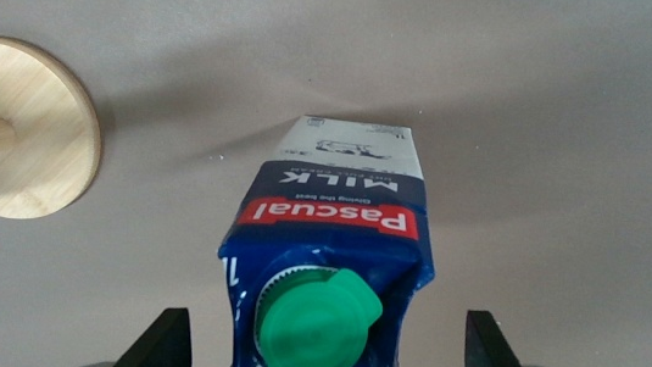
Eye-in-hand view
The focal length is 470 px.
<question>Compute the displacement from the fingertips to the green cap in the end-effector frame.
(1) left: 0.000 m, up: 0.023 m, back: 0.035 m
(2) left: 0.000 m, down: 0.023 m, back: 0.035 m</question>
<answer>(1)</answer>
